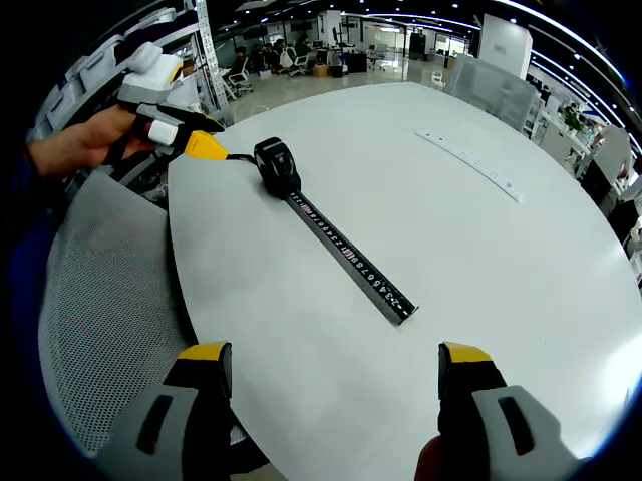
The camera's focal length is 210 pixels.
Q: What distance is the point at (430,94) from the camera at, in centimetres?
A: 66.8 cm
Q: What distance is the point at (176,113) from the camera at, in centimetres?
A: 19.6 cm
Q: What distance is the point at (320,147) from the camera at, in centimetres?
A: 41.0 cm
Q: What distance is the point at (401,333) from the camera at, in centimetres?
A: 20.6 cm
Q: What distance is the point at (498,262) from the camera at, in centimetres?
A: 23.9 cm
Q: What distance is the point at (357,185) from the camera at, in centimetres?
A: 33.4 cm
